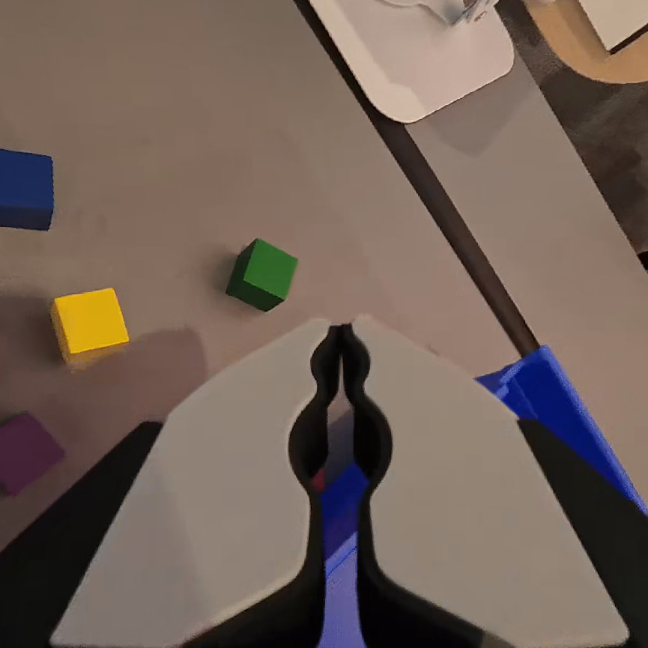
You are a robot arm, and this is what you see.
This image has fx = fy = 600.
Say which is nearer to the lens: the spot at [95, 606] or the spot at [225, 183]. the spot at [95, 606]
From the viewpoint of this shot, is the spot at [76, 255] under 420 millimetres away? yes
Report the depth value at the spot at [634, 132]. 1896 millimetres
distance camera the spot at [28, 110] 300 millimetres
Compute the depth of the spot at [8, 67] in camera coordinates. 301 millimetres
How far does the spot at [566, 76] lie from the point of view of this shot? 1789 millimetres
